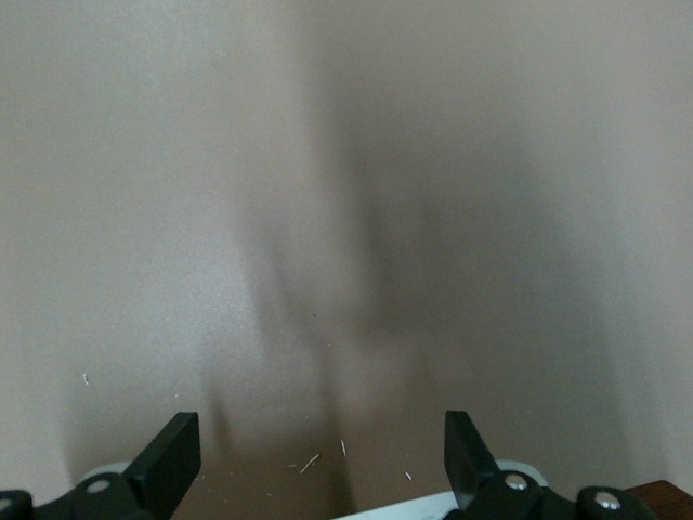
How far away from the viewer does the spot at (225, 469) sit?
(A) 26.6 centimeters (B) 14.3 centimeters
A
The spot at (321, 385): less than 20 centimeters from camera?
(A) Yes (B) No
B
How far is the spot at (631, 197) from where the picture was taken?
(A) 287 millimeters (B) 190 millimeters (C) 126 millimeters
A
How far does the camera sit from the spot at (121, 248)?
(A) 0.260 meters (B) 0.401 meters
A
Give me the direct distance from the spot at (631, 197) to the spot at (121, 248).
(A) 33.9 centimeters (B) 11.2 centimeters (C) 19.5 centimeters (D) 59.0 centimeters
A
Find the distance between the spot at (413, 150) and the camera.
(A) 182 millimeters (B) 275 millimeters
B
